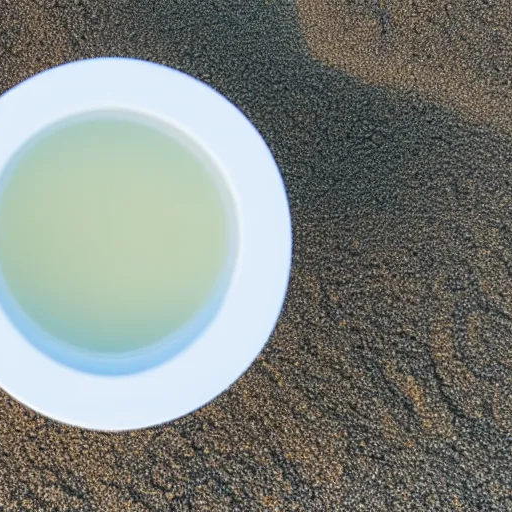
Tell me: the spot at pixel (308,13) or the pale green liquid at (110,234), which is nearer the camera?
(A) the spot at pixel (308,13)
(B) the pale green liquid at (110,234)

B

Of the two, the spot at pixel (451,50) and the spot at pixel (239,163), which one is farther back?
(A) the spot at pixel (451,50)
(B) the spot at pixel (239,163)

A

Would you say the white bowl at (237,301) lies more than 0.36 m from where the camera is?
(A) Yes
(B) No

A

